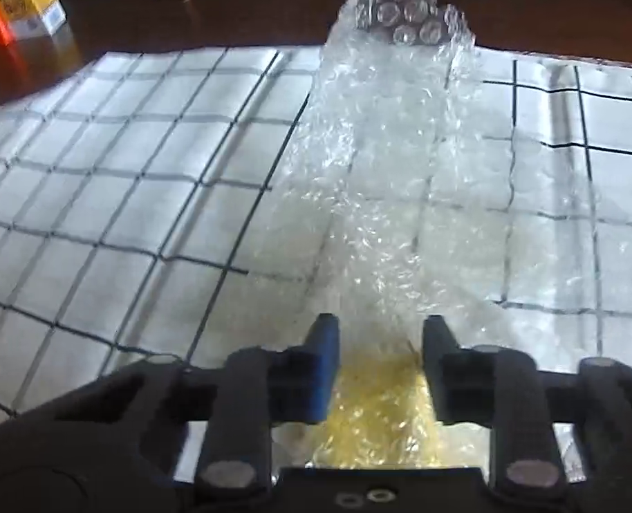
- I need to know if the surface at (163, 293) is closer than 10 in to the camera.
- yes
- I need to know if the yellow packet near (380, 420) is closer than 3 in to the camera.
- no
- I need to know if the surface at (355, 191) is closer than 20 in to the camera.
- yes
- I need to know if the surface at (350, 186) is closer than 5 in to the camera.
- no
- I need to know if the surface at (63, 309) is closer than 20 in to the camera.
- yes
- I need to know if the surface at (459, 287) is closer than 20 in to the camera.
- yes
